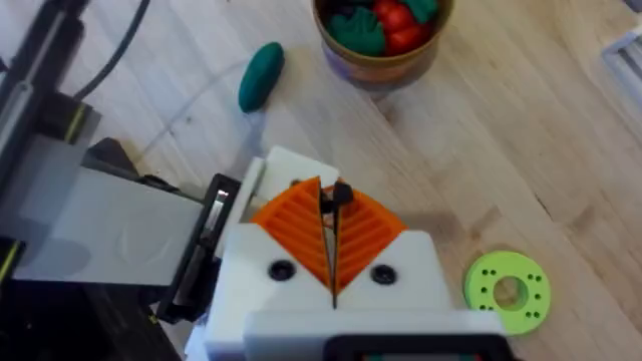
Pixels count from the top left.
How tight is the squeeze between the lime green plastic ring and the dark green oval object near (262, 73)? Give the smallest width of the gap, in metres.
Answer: 0.30 m
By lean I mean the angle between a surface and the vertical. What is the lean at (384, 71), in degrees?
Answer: 6°
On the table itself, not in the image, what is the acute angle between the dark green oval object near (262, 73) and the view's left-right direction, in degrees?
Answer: 65°
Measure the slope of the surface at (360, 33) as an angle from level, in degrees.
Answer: 10°
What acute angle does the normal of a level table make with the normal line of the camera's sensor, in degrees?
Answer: 6°
